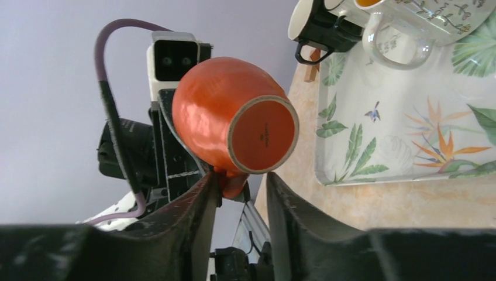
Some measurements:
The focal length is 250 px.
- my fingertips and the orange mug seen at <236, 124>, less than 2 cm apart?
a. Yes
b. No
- b
